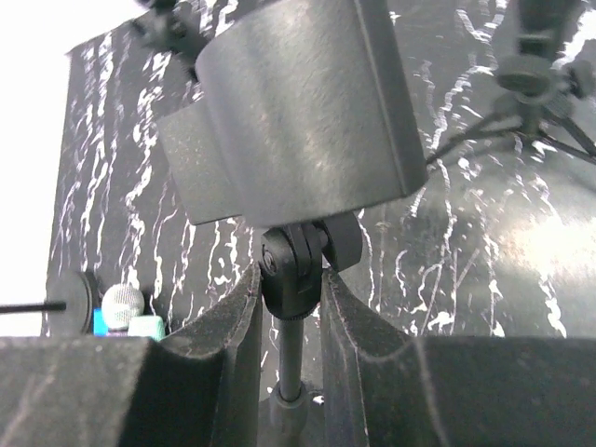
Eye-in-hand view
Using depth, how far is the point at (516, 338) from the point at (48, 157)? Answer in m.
0.81 m.

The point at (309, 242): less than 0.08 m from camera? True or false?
False.

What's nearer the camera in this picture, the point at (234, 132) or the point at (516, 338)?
The point at (516, 338).

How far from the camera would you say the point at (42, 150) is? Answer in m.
0.67 m.

